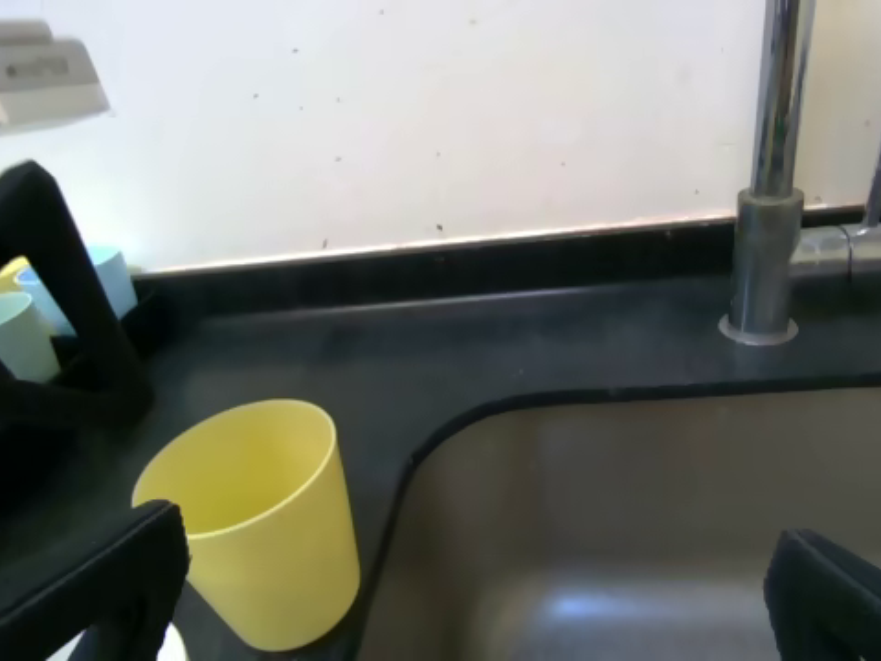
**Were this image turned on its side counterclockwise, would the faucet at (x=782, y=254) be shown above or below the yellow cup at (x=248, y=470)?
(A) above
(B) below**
(A) above

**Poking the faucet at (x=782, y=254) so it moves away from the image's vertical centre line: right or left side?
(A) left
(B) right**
(A) left

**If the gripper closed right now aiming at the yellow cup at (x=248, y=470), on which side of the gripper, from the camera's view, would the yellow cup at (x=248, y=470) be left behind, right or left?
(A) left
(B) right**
(A) left

